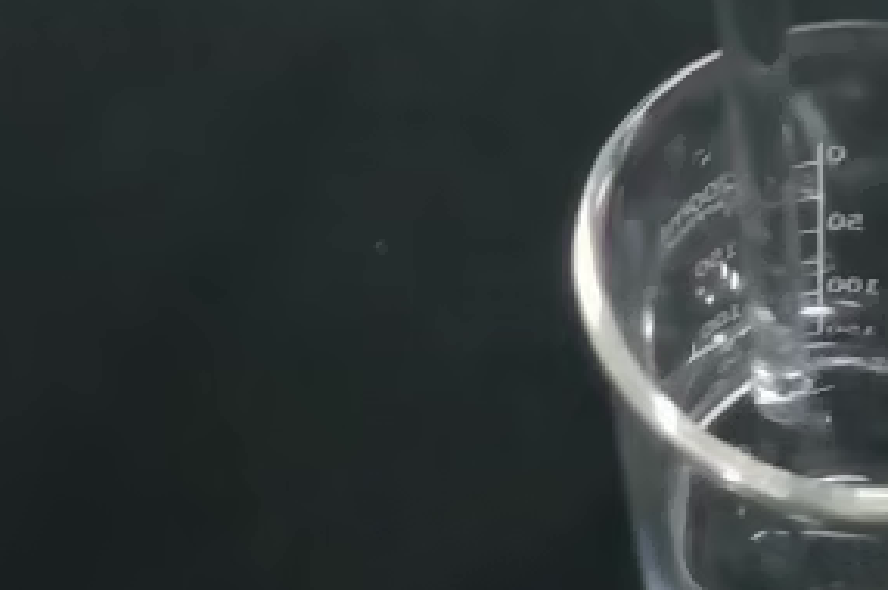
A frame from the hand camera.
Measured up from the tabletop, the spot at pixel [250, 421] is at 0.0 cm.
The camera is 29.2 cm above the tabletop.
